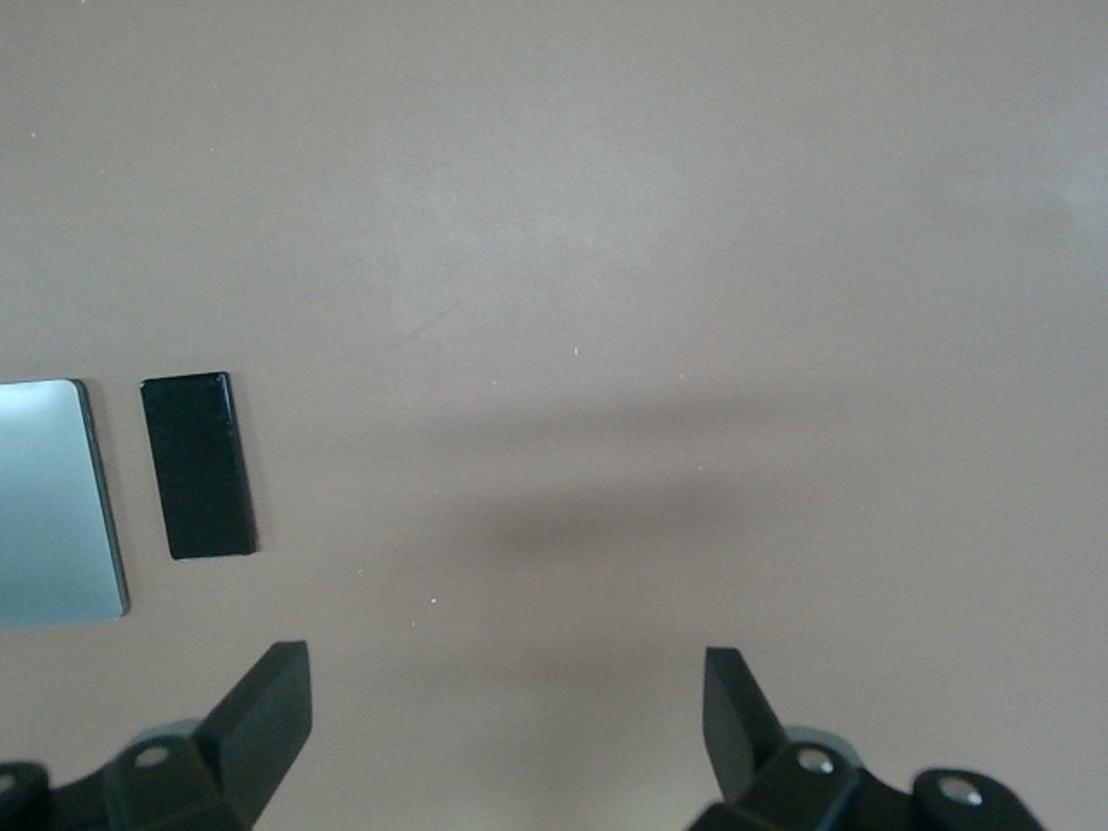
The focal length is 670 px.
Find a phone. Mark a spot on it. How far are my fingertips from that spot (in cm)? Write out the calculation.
Where the fingertips would meet: pixel (514, 662), depth ~ 16.4 cm
Phone: pixel (199, 464), depth ~ 56.1 cm
Forward = object depth - fingertip depth = 56.1 - 16.4 = 39.7 cm
Right of the fingertips ~ -29.1 cm
Down from the fingertips ~ -2.0 cm
Total distance = sqrt(forward**2 + right**2 + down**2) = sqrt(39.7**2 + (-29.1)**2 + (-2.0)**2) = 49.3 cm
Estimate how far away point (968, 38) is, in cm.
51.5
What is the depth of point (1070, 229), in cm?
53.7
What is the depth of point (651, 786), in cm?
61.3
